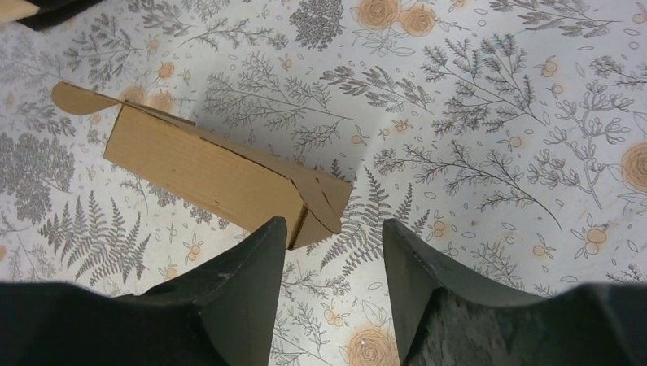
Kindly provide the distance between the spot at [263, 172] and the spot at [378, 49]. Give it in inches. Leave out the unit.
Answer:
6.8
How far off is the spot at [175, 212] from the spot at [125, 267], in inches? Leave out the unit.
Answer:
3.3
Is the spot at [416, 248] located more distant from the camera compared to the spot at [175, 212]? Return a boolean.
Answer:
false
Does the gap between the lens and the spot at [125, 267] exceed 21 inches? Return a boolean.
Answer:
false
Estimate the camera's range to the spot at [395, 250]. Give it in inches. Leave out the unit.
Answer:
4.6
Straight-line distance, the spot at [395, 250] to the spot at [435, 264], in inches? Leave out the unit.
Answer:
1.0
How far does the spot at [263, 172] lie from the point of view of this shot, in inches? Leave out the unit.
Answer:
9.5
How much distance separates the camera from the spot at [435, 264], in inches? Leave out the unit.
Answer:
3.6
